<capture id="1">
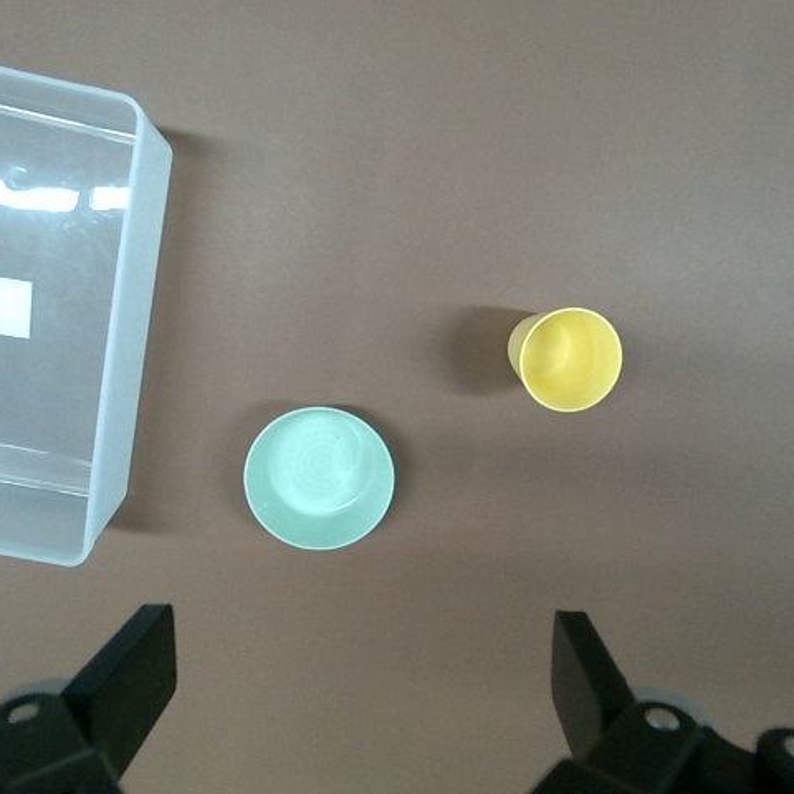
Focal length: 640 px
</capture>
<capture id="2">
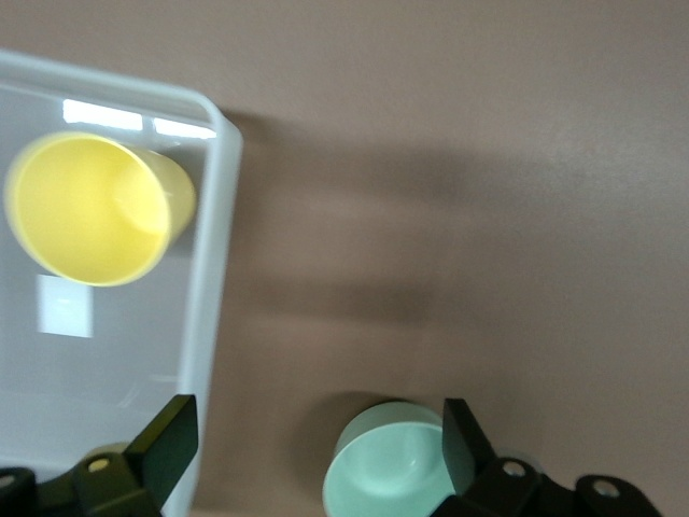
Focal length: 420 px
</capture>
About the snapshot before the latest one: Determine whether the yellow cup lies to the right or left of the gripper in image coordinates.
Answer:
right
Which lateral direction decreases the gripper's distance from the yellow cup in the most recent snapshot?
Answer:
left
